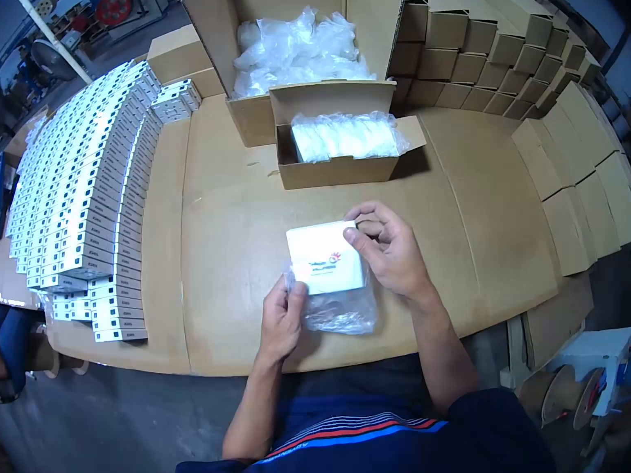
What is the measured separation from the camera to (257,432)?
302mm

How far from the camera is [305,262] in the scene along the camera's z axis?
1.042 ft

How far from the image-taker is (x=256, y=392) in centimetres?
31.3

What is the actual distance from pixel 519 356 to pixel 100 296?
71.40 inches

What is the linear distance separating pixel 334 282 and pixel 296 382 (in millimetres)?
272

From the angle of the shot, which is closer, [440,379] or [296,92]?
[440,379]

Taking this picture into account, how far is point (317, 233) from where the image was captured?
313mm

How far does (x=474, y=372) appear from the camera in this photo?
299mm

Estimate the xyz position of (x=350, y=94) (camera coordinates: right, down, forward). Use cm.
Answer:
(6.4, -24.6, 38.8)

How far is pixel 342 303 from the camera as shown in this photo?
334mm

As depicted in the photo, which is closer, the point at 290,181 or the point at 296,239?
the point at 296,239

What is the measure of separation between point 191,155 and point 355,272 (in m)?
0.480

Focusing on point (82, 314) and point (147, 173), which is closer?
point (82, 314)

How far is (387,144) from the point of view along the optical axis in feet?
1.338

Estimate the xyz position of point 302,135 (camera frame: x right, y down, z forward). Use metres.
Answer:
(-0.021, -0.179, 0.422)

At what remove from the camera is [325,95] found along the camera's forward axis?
38.0 cm

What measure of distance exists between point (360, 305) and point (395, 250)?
0.306 feet

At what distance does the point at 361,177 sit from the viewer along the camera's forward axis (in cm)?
48.0

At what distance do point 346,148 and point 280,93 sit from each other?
0.475ft

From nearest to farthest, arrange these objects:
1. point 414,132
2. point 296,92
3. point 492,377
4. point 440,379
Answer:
1. point 440,379
2. point 296,92
3. point 414,132
4. point 492,377

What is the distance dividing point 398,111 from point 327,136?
28.7 centimetres

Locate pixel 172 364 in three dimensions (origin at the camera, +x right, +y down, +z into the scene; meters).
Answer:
(-0.284, 0.259, 0.400)

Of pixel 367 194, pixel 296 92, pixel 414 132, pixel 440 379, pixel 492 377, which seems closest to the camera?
pixel 440 379
